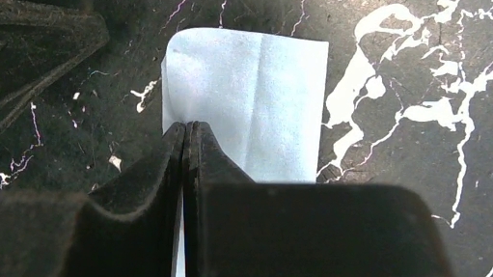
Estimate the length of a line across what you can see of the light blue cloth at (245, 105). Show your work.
Physical size ≈ 6.4 cm
Edges: (163, 97), (322, 113)
Size in pixels = √((322 − 163)² + (113 − 97)²) = 160 px
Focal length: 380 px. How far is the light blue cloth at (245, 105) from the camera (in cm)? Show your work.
Distance = focal length × physical size ÷ size in pixels = 380 × 6.4 ÷ 160 = 15.2 cm
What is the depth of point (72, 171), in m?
0.17
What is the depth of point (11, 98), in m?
0.12
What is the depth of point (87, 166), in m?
0.17
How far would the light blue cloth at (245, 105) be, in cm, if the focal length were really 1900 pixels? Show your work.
Distance = focal length × physical size ÷ size in pixels = 1900 × 6.4 ÷ 160 = 76.0 cm
